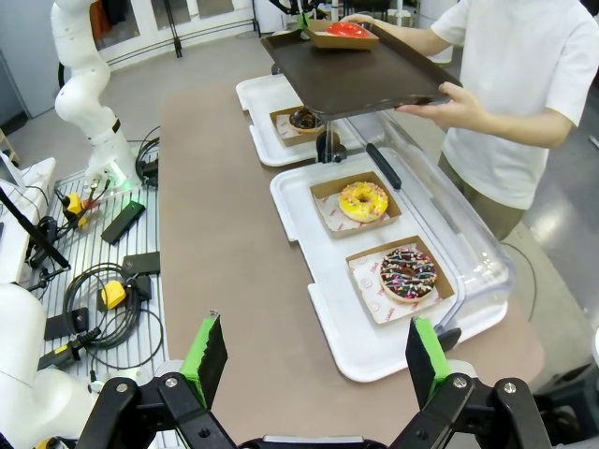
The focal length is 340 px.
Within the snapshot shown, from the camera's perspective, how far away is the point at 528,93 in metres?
0.541

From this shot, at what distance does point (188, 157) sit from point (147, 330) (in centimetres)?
43.9

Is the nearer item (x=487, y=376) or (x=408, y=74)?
(x=487, y=376)

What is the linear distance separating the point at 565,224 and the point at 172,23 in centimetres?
437.0

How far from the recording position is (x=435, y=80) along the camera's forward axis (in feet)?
1.873

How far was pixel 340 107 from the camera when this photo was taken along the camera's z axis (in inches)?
20.51

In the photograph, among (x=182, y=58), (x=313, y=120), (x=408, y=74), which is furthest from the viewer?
(x=182, y=58)

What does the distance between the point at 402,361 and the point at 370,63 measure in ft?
1.827

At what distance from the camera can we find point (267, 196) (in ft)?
2.335

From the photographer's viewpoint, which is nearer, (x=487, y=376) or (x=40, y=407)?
(x=40, y=407)

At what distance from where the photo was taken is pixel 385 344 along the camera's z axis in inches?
19.22

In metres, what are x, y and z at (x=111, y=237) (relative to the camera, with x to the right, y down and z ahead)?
(-0.528, 0.013, 0.852)

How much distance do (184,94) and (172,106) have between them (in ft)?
0.258

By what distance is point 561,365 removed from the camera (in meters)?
1.203

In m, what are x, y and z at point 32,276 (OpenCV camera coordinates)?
(-0.809, 0.133, 0.791)

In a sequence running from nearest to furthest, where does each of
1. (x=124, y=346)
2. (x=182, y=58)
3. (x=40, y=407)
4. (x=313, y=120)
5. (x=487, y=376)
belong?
(x=40, y=407) → (x=487, y=376) → (x=124, y=346) → (x=313, y=120) → (x=182, y=58)

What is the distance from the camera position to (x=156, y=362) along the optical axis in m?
0.643

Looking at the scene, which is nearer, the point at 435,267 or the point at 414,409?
the point at 414,409

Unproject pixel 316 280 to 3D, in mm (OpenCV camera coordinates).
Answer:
(28, 79, 561)

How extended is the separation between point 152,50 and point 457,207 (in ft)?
14.212

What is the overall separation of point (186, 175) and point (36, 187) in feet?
2.279

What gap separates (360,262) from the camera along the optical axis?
57.3cm

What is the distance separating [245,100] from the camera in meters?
0.927
